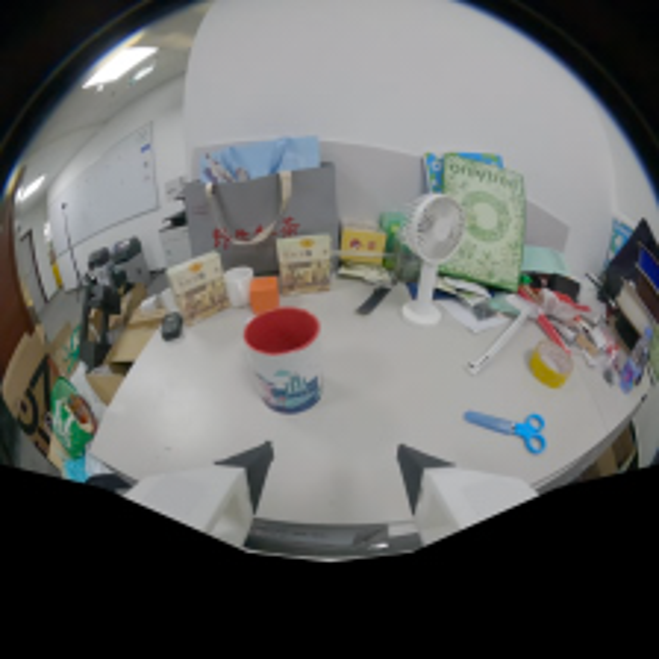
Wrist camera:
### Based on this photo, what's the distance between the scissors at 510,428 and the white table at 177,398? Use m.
0.433 meters

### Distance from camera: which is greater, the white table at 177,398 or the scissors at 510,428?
The white table

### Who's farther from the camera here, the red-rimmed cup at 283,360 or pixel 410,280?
Pixel 410,280

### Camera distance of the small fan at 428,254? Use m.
0.349 meters

